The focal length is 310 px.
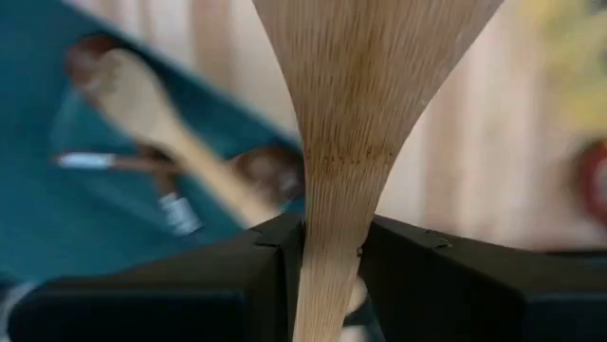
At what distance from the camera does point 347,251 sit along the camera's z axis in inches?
3.85

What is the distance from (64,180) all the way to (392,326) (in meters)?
0.336

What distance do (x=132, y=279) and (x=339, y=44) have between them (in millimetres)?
60

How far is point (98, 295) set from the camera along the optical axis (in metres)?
0.035

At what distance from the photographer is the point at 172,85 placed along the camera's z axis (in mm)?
290

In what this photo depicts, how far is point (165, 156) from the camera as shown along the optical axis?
29.3 centimetres

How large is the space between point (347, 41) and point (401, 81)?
1.6 cm

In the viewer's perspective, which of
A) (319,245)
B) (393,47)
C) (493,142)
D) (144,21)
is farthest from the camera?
(493,142)

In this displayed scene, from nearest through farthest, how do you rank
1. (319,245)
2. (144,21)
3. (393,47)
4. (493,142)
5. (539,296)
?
(539,296)
(393,47)
(319,245)
(144,21)
(493,142)

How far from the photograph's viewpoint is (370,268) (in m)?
0.094

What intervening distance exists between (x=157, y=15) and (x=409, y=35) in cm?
28.8

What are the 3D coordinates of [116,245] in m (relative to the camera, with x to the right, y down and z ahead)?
(-0.174, 0.068, 0.284)

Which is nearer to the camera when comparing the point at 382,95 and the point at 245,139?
the point at 382,95

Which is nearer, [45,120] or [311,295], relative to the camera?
[311,295]

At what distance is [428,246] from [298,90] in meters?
0.046

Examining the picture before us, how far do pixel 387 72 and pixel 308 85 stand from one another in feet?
0.061

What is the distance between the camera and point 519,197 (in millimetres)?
336

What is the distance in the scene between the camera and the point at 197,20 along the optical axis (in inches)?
11.11

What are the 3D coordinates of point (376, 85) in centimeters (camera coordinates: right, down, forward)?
(1.7, -2.0, 7.3)

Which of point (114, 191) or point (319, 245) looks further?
point (114, 191)

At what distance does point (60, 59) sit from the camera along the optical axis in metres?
0.262

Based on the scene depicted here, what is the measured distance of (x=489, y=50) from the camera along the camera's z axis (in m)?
0.297

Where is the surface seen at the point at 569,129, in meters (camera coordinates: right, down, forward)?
(0.276, -0.045, 0.318)
